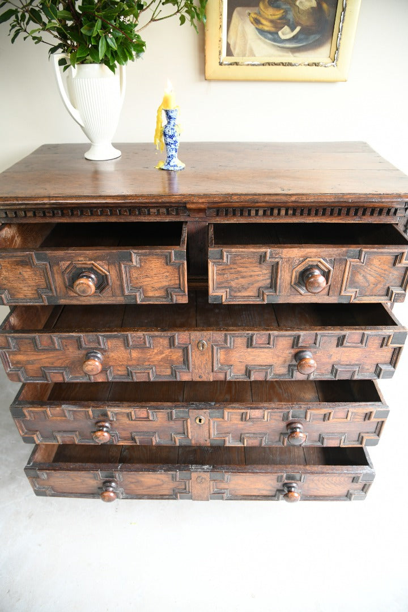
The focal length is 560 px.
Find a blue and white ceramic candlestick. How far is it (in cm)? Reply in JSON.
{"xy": [171, 142], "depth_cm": 143.2}
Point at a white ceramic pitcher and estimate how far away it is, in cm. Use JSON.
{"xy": [93, 102], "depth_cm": 144.2}
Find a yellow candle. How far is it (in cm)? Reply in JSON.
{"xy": [159, 119], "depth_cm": 142.7}
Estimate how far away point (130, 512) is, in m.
1.77
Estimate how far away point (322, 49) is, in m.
1.63
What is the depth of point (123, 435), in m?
1.64
